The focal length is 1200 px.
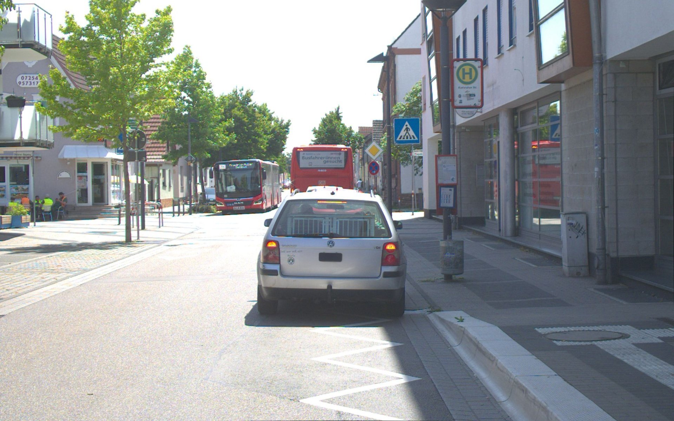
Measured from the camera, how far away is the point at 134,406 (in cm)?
829

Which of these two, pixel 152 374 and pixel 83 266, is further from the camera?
pixel 83 266

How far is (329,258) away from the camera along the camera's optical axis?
13165 millimetres

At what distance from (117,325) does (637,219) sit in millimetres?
7808

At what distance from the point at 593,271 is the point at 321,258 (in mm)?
6753

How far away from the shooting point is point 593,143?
742 inches

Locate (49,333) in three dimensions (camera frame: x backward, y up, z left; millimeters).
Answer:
(-12588, -1320, 2988)

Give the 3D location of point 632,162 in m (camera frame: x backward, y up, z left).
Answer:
(-17.02, 0.61, -4.22)

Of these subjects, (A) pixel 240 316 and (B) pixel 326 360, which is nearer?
(B) pixel 326 360

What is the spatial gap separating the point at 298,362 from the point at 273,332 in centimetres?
202

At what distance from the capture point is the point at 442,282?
721 inches

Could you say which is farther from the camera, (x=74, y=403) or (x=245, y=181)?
(x=245, y=181)

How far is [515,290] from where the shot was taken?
16.8 m

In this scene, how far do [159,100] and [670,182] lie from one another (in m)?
20.8

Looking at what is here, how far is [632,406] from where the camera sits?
7311 millimetres

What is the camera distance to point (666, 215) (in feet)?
55.8

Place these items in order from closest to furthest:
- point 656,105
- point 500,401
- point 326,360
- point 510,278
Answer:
point 500,401
point 326,360
point 656,105
point 510,278

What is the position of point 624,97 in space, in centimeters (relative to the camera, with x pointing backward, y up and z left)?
(-1703, 154, -410)

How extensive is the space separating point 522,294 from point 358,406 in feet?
26.5

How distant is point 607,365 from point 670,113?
8772mm

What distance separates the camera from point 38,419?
786 cm

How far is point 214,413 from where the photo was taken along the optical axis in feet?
26.3

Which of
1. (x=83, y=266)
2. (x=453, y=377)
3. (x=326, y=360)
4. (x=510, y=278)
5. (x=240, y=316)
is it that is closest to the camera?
(x=453, y=377)
